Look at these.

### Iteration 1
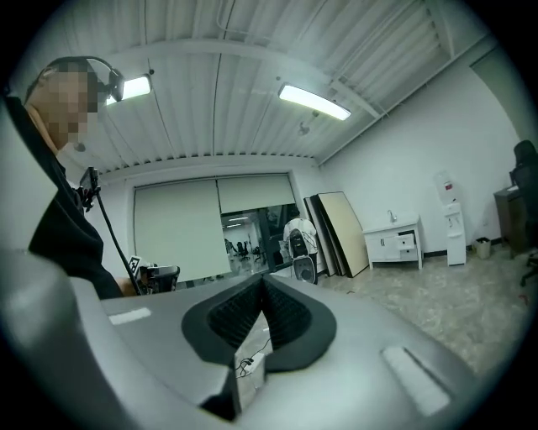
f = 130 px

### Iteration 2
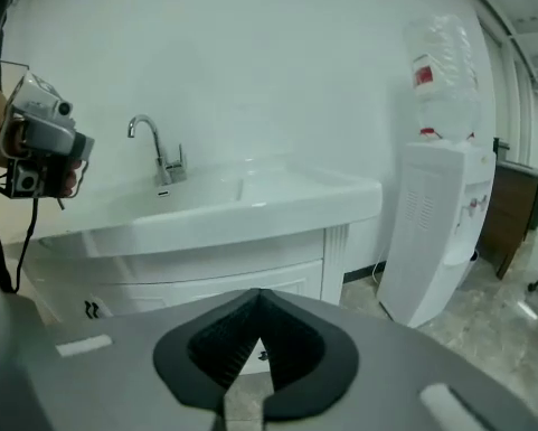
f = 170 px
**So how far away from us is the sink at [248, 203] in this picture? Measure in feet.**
Maybe 0.7 feet.

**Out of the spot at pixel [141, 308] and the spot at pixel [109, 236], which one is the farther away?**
The spot at pixel [141, 308], I'd say.

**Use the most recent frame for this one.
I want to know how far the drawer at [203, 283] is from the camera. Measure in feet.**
The depth is 1.0 feet.

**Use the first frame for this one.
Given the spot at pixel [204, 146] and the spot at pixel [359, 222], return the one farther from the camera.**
It would be the spot at pixel [359, 222].

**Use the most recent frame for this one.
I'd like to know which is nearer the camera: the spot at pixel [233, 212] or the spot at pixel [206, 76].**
The spot at pixel [233, 212].

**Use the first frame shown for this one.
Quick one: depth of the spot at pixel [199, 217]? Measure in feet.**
Close to 7.7 feet.

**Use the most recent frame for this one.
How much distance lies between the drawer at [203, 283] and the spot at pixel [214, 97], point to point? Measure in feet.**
Estimated: 2.1 feet.

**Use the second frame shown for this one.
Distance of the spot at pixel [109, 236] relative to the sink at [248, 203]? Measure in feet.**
Roughly 0.7 feet.

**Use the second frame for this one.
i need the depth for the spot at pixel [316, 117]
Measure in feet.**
Close to 2.1 feet.

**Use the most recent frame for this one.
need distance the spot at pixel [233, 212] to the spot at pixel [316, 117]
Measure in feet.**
2.1 feet or so.

